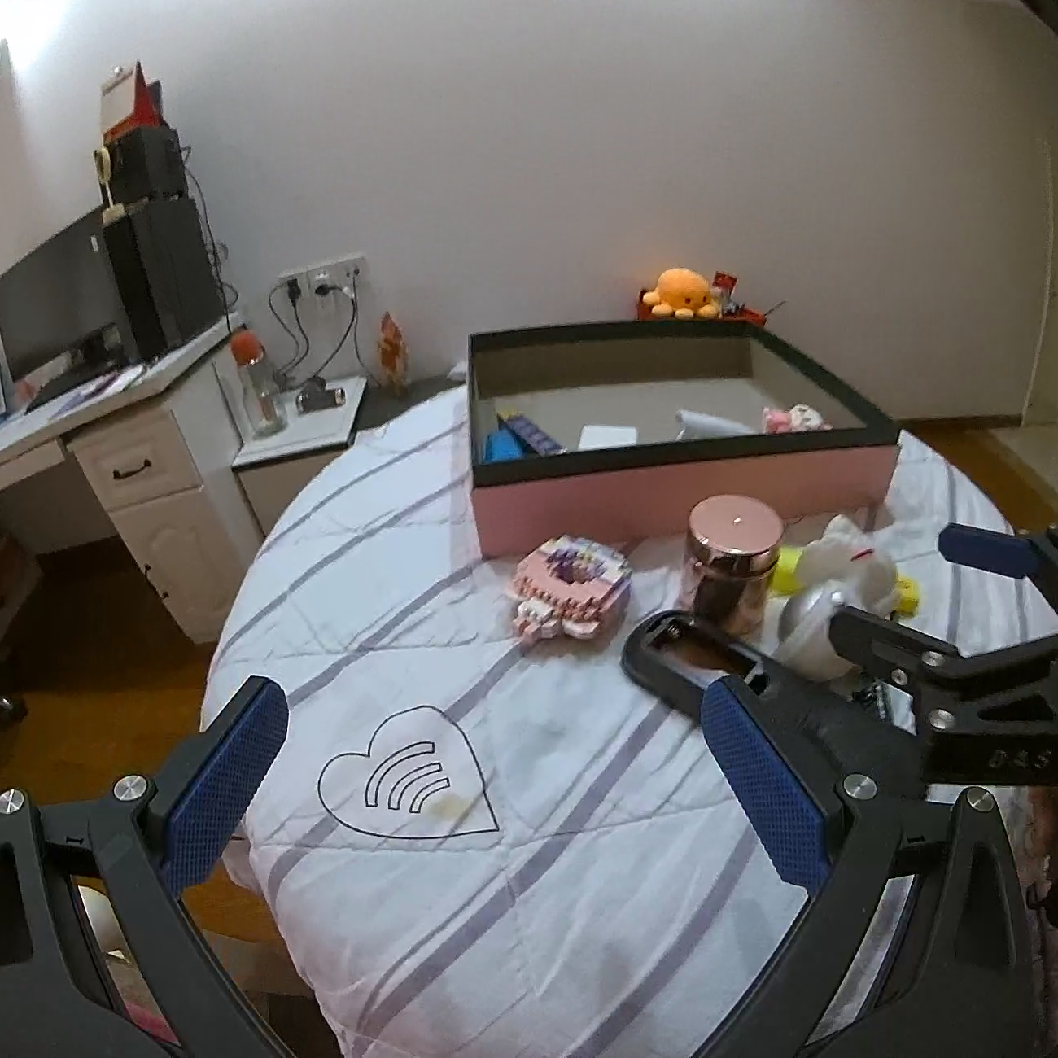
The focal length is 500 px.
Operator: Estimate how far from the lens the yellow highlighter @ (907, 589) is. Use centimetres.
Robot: Around 20 centimetres.
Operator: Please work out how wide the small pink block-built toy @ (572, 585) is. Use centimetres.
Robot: Around 6 centimetres.
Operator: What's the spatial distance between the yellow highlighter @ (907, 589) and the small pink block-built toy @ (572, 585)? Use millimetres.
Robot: Around 187 millimetres.
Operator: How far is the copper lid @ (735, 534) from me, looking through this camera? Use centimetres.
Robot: Around 20 centimetres.
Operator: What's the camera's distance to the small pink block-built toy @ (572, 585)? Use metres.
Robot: Around 0.22 metres.
